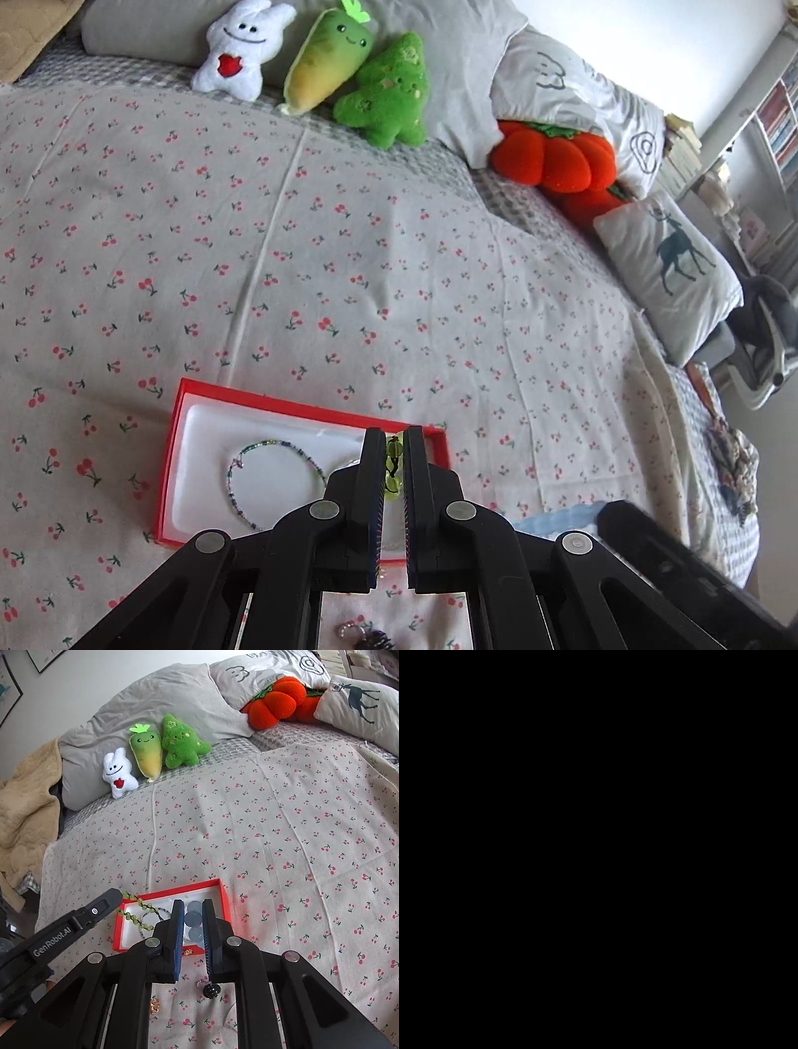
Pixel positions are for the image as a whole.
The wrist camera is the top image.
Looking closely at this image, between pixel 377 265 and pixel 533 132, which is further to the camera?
pixel 533 132

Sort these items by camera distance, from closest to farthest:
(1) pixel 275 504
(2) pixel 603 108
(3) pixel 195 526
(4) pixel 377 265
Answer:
1. (3) pixel 195 526
2. (1) pixel 275 504
3. (4) pixel 377 265
4. (2) pixel 603 108

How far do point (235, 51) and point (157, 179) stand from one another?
28.0cm

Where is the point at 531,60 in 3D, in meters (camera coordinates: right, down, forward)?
(0.334, -0.693, 0.686)

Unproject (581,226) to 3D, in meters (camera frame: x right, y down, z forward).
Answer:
(0.437, -0.266, 0.782)

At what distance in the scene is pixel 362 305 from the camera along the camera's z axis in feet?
1.131

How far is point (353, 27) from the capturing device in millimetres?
421

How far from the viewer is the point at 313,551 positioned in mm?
64

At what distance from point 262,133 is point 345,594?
460mm

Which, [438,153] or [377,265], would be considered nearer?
[377,265]

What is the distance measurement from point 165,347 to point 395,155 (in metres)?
0.476

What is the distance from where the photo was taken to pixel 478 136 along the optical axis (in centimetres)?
68.9

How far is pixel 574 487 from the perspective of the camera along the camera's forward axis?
34.9cm

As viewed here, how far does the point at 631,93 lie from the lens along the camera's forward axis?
0.812 meters

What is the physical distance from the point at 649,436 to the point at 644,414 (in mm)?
38

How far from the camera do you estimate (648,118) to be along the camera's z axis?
2.671 feet

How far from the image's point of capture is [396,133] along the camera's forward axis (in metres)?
0.560

